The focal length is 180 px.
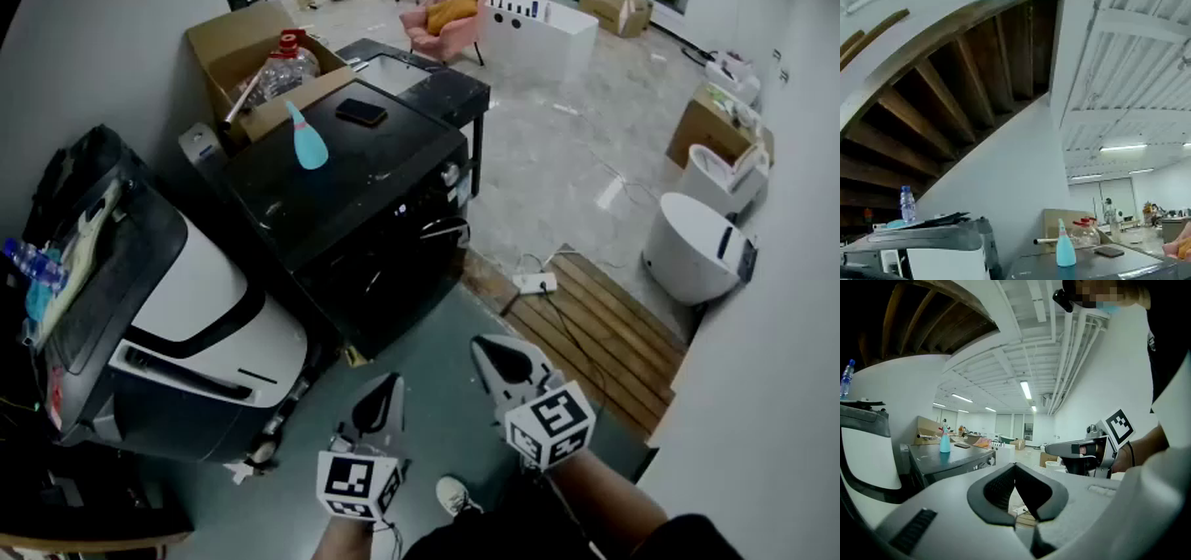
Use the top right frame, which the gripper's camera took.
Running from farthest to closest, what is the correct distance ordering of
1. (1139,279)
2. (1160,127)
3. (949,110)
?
(1160,127)
(949,110)
(1139,279)

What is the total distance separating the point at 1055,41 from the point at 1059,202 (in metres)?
1.659

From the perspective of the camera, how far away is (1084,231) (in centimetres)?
115.0

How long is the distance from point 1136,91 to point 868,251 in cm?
338.2

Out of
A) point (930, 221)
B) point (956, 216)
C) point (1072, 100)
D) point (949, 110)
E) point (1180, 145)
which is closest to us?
point (930, 221)

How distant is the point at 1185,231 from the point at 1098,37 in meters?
3.164

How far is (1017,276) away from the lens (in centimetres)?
55.6

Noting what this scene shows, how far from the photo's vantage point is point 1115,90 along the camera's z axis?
2545 mm

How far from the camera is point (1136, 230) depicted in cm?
495.9

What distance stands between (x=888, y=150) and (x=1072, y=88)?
6.306ft

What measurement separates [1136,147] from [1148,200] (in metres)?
2.349

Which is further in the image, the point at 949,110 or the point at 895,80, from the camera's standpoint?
the point at 949,110

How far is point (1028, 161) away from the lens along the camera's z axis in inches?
83.71

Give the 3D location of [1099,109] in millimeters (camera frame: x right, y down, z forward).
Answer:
(1426, -588, 3055)

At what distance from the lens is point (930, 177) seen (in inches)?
78.29

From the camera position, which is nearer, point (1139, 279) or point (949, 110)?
point (1139, 279)

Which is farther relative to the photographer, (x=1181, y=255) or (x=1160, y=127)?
(x=1160, y=127)

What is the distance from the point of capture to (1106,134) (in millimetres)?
3983

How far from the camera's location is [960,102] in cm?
172.3

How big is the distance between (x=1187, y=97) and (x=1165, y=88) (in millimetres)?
675

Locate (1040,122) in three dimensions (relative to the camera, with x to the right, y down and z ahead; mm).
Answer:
(304, -223, 2314)

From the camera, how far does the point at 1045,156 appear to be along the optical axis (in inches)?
85.50

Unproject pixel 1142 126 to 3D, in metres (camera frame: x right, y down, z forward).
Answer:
(2.729, -0.452, 3.570)
